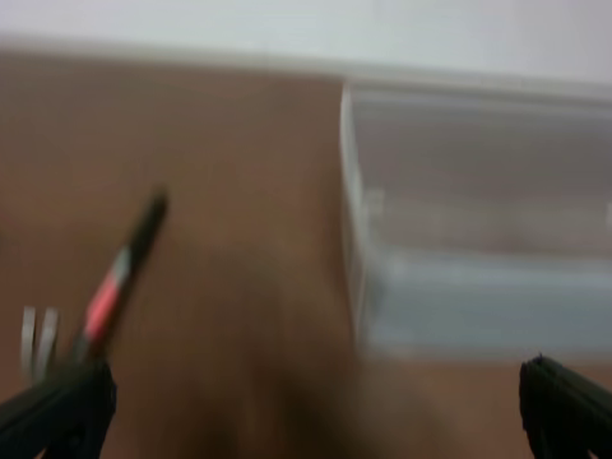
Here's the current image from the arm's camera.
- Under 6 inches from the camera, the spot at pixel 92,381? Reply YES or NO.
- YES
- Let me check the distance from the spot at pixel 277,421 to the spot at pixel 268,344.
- 1.9 inches
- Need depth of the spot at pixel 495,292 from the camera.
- 7.9 inches
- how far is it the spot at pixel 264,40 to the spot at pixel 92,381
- 21.8 inches
